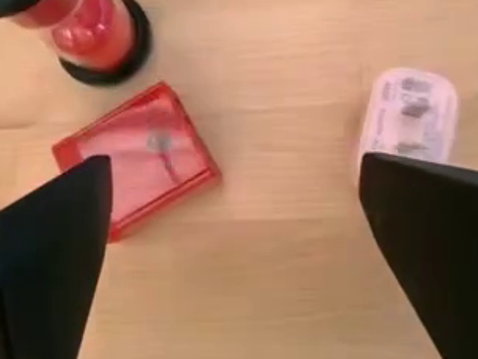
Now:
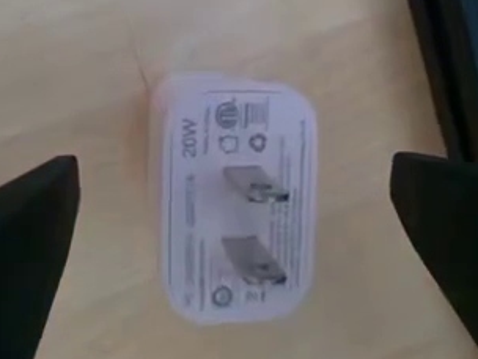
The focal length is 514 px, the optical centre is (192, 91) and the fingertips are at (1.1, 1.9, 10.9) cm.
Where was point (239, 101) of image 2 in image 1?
[415, 79]
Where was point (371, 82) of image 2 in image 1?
out of view
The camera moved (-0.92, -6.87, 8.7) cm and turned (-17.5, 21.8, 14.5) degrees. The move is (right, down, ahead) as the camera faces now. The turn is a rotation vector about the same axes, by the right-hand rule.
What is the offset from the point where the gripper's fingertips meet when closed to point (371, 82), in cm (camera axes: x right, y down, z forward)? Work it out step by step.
Same point in image 1: out of view, so can't triangulate
Depth ~ 13.4 cm
Right of the camera = (x - centre x) * depth / focal length = (371 - 192) * 13.4 / 514 = 4.7 cm
Down from the camera = (y - centre y) * depth / focal length = (82 - 91) * 13.4 / 514 = -0.2 cm
From the fingertips = (right, down, depth) - fingertips = (4.7, -0.2, 13.4) - (1.1, 1.9, 10.9) = (3.6, -2.1, 2.5) cm
Between the fingers? no
